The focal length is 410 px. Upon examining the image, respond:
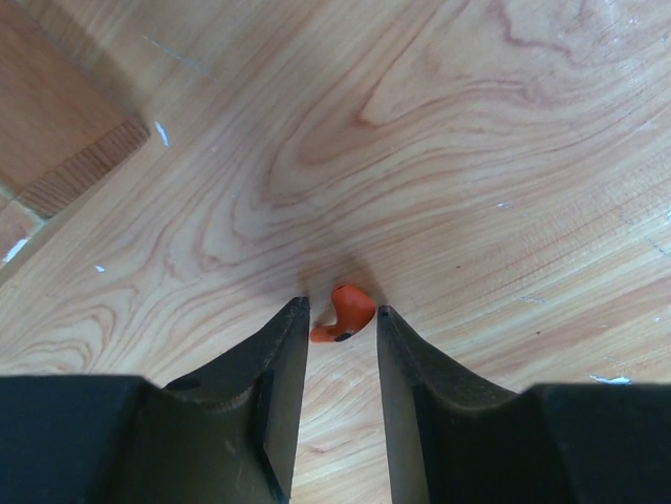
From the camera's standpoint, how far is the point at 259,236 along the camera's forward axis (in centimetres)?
13.6

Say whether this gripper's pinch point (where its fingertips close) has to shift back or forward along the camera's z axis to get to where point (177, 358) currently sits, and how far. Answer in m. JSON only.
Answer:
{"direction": "forward", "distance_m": 0.030}

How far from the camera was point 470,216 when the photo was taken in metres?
0.125

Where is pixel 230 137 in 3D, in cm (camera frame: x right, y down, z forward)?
(-3.2, -3.4, 11.6)

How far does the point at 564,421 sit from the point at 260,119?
4.06 inches

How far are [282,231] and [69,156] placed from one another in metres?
0.062

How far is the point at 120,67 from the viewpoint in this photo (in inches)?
4.21

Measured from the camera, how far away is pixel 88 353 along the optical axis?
0.597 feet

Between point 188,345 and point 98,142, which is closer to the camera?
point 98,142

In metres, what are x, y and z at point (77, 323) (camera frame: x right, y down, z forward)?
(-0.111, 0.029, 0.170)

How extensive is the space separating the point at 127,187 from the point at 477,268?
116mm

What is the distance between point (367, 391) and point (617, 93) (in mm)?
141

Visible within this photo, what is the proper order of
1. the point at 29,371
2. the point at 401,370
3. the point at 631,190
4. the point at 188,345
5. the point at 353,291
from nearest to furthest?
the point at 401,370 → the point at 631,190 → the point at 353,291 → the point at 188,345 → the point at 29,371

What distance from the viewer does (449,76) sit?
10.2 centimetres

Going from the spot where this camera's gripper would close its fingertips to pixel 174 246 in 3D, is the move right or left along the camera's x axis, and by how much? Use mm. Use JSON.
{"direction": "left", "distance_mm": 57}

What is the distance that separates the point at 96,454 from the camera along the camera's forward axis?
3.0cm

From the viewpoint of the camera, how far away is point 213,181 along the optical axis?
125 millimetres

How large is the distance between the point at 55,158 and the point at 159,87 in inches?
1.36

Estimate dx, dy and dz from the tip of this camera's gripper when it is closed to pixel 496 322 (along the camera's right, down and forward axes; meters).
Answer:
(0.058, 0.006, 0.001)

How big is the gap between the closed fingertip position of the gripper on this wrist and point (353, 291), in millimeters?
9

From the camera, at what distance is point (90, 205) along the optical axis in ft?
0.439

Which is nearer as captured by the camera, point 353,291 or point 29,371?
point 353,291

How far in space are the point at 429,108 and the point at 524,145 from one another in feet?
0.093

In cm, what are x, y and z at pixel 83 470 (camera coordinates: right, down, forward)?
(-1.9, 1.6, 3.0)

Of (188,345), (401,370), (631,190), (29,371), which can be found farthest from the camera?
(29,371)

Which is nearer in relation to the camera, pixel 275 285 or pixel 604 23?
pixel 604 23

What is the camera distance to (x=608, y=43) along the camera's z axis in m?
0.095
